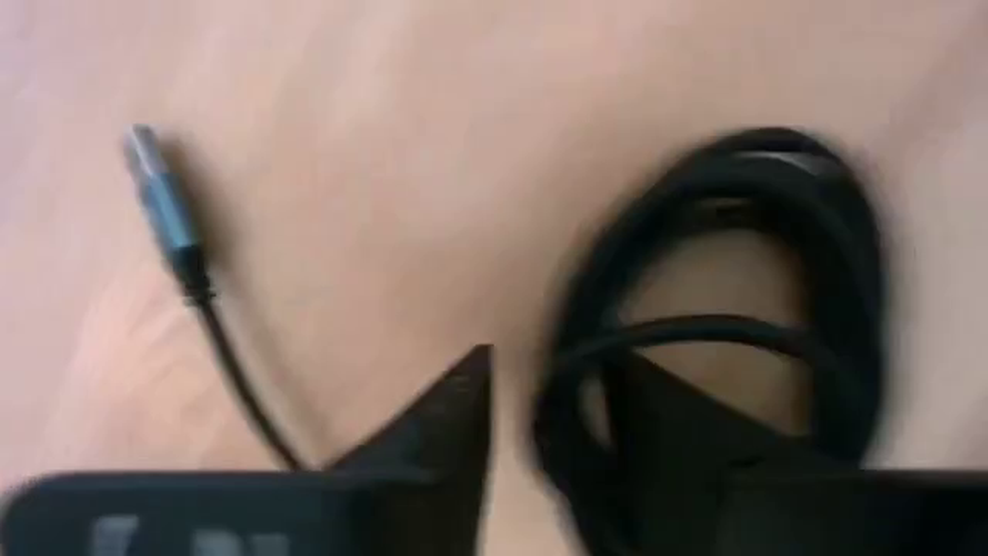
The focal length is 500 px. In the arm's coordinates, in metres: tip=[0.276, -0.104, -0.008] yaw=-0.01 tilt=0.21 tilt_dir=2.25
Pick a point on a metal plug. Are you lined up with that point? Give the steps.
Metal plug: at (150, 159)
Going straight down, the gripper lands at: (544, 370)
Gap right in the image ≈ -0.093 m
Gap up in the image ≈ 0.046 m
Image right, in the arm's axes = (cos(yaw), sin(yaw)) = (cos(-0.01), sin(-0.01)) = (1.000, -0.010)
Image up, in the arm's axes = (-sin(yaw), cos(yaw)) = (0.010, 1.000)
Move = gap right × image right + gap up × image up = -0.093 × (1.000, -0.010) + 0.046 × (0.010, 1.000) = (-0.093, 0.047) m
Target = tip + move = (0.276, -0.104) + (-0.093, 0.047) = (0.183, -0.057) m
Length of the move = √((-0.093)² + 0.047²) = 0.104 m
Lined up (within 0.02 m)? 0.104 ≥ 0.02, so no
